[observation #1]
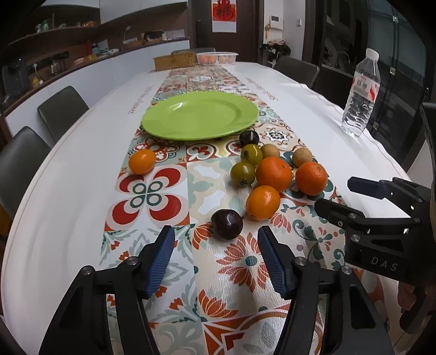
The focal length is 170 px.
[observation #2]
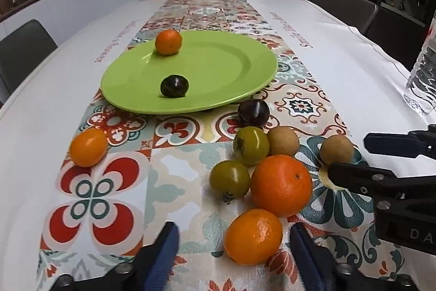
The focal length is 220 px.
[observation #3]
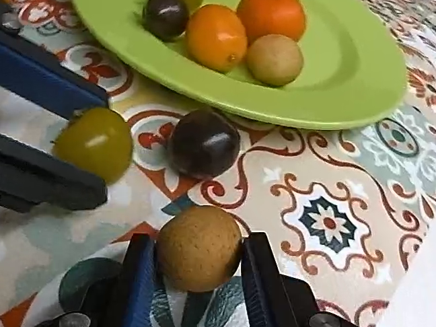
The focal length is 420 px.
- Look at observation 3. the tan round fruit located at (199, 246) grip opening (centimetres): 3
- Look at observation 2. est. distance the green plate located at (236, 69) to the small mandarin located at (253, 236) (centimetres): 21
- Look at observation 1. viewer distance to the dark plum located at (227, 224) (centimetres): 14
